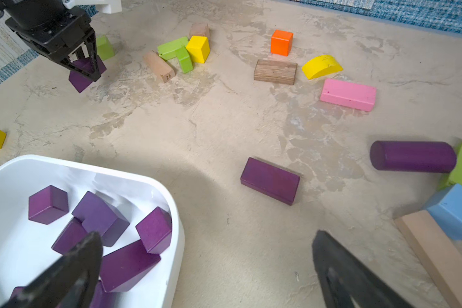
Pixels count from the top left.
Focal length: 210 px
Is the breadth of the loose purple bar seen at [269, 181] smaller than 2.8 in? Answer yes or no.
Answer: Yes
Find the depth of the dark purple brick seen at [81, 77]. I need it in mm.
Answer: 334 mm
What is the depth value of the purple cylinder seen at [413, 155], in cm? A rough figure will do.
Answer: 21 cm
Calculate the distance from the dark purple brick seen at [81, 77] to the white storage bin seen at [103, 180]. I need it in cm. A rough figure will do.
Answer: 18 cm
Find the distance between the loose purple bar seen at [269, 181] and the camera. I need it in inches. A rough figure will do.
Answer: 9 in
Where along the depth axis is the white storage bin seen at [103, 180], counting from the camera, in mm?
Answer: 237 mm
